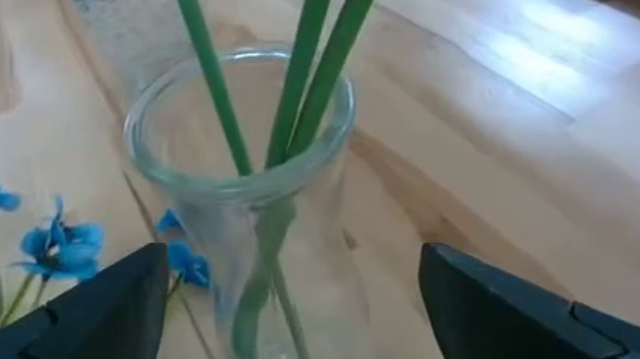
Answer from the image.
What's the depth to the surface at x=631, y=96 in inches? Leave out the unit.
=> 11.6
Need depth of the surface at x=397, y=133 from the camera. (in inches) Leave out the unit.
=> 11.3
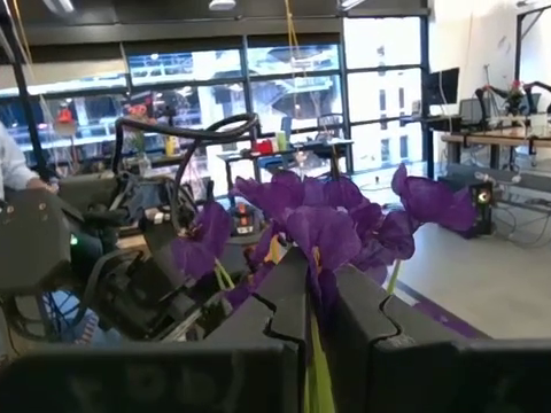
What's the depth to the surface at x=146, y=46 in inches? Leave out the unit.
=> 173.5
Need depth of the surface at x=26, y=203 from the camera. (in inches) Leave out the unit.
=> 10.4
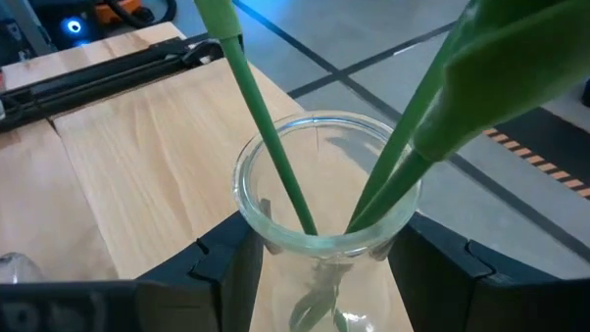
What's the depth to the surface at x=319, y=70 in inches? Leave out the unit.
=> 81.5
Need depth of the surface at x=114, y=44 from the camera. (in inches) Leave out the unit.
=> 24.8
